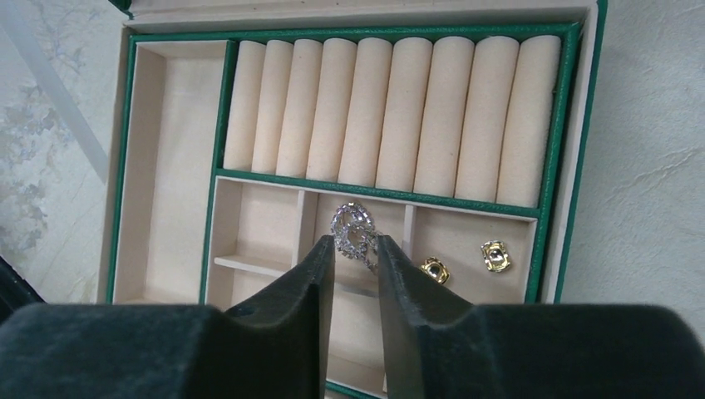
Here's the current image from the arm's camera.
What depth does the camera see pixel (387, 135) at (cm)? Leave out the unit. 15.0
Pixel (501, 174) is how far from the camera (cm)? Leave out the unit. 13.5
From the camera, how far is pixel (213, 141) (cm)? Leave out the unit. 19.8
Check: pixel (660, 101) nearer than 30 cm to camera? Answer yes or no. yes
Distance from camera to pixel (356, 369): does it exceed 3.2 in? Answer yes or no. yes
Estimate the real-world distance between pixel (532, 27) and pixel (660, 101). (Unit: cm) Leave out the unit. 8.4
